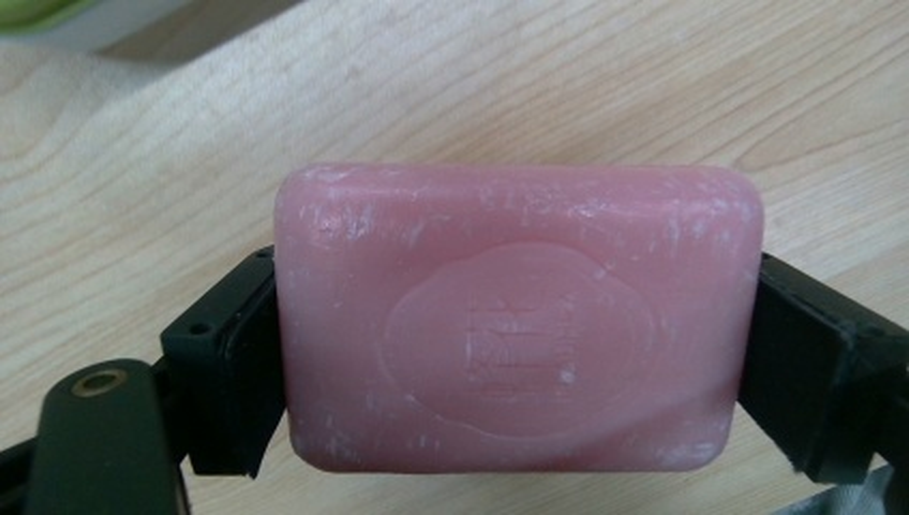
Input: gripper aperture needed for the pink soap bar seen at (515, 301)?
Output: 4.7 centimetres
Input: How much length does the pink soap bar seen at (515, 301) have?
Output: 7.1 centimetres
